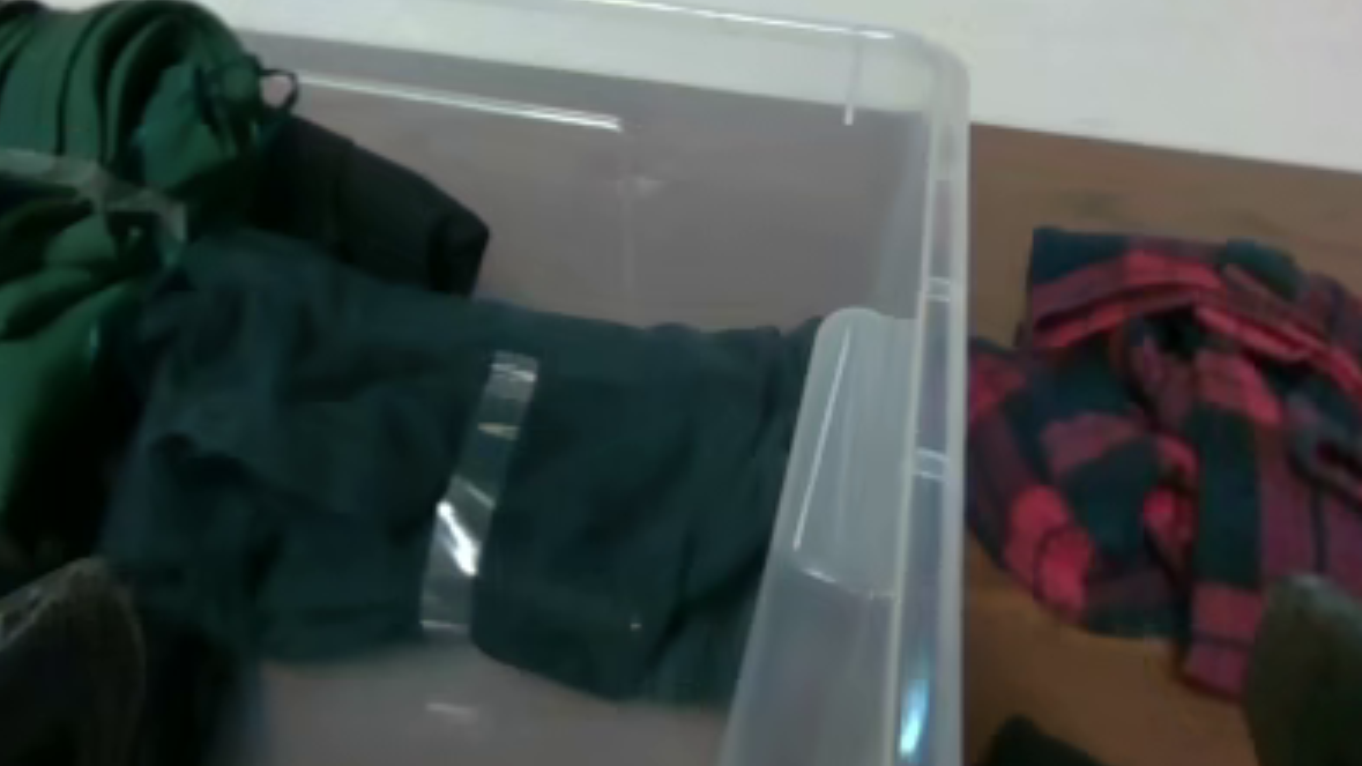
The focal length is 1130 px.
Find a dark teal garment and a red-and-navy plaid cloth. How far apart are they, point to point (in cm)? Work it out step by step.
Dark teal garment: pixel (310, 369), depth ≈ 28.1 cm
Red-and-navy plaid cloth: pixel (1235, 434), depth ≈ 30.2 cm
Offset in the image plane ≈ 24.3 cm
Depth offset = 30.2 − 28.1 = 2.1 cm
Straight-line distance = √(offset in the image plane² + depth offset²) = √(24.3² + 2.1²) = 24.4 cm
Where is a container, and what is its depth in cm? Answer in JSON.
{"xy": [705, 157], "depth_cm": 34.8}
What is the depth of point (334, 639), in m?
0.279
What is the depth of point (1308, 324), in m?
0.363
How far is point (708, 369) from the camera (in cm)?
32.8
